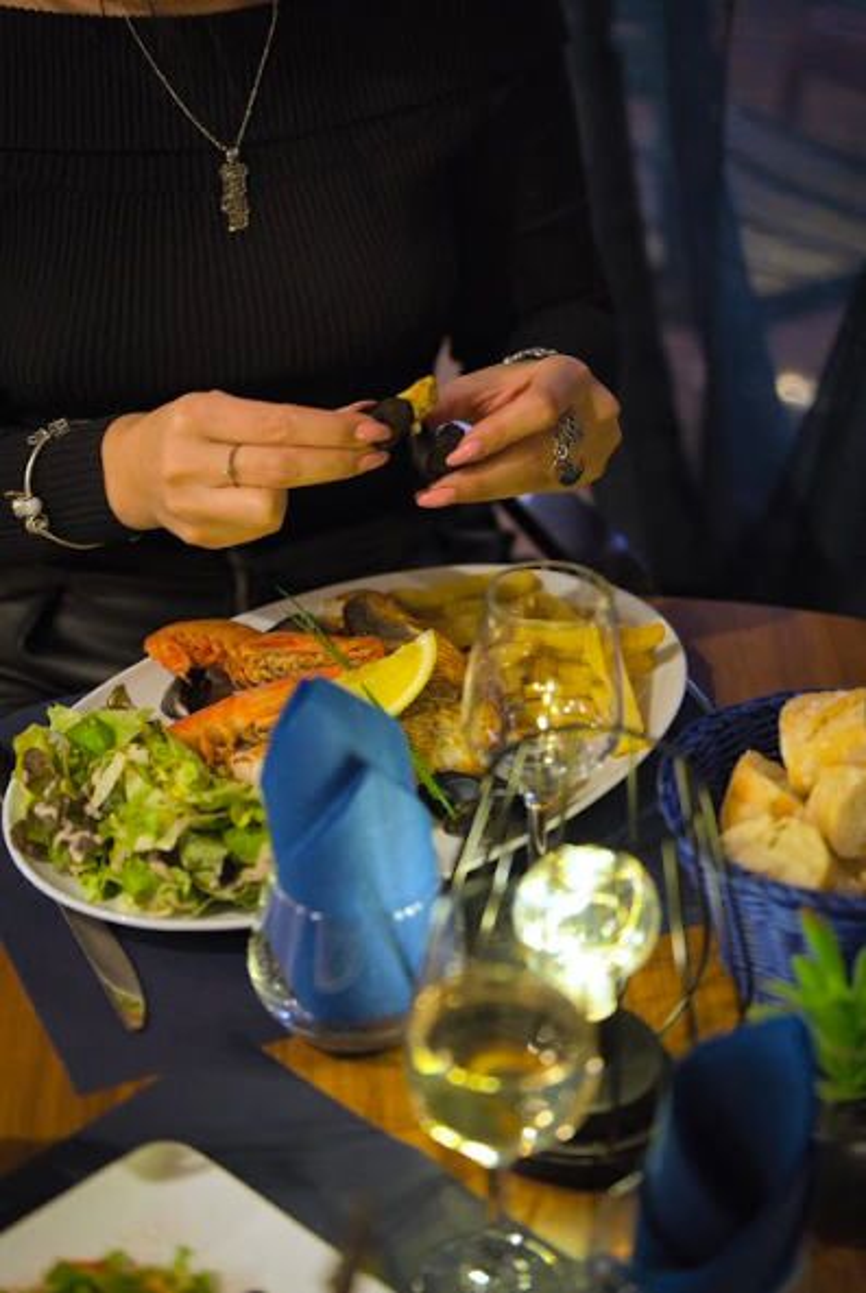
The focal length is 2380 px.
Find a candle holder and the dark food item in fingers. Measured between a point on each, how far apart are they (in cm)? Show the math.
Candle holder: at (605, 929), depth ≈ 101.0 cm
Dark food item in fingers: at (417, 428), depth ≈ 137.7 cm
Gap across the image ≈ 26.0 cm
Depth gap = 137.7 − 101.0 = 36.7 cm
Distance = √(gap across the image² + depth gap²) = √(26.0² + 36.7²) = 45.0 cm
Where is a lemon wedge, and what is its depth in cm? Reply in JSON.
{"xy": [395, 674], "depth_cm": 127.5}
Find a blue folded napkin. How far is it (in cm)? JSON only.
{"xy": [345, 858], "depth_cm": 99.5}
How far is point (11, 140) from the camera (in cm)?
151.5
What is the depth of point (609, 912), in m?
1.017
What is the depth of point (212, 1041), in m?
1.095
